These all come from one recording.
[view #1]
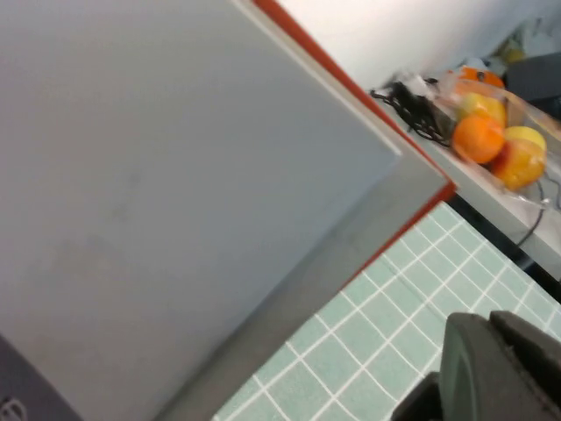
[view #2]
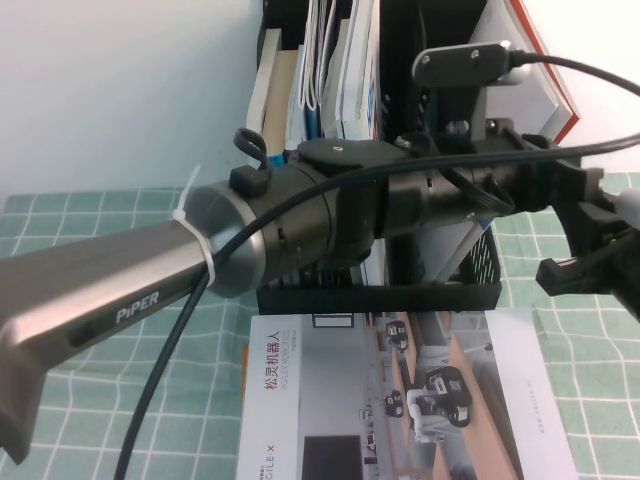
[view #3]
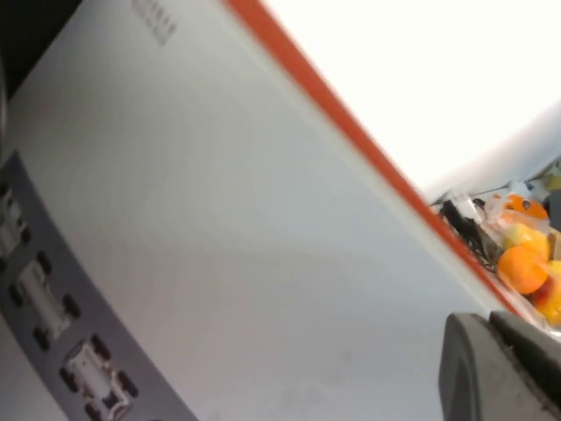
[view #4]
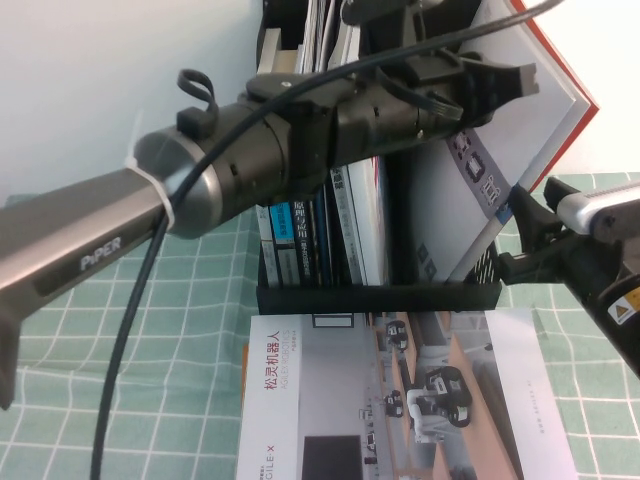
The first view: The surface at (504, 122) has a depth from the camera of 82.1 cm.
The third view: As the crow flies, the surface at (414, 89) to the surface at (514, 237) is 41.9 cm.
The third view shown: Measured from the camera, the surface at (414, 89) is 56.1 cm away.
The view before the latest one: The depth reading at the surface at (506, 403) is 7.9 cm.
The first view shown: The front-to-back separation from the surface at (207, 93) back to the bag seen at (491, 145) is 67.9 cm.
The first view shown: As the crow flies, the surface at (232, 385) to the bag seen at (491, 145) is 74.3 cm.
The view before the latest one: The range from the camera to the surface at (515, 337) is 10.0 cm.
